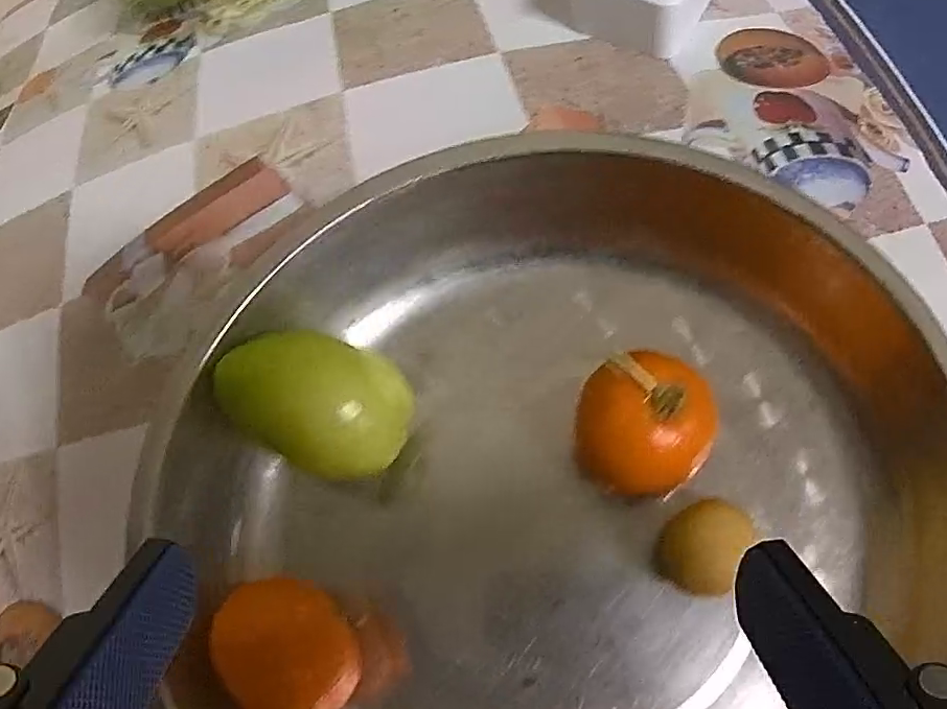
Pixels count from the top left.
Leave the leftmost of the two items and take the other. Which one gets taken, the green fruit at (321, 400) or the orange at (647, 419)? Format: JSON
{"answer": "the orange"}
If a tool must reach the green fruit at (321, 400) from the side not facing the orange at (647, 419), is that right or left, from the camera's view? Format: JSON
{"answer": "left"}
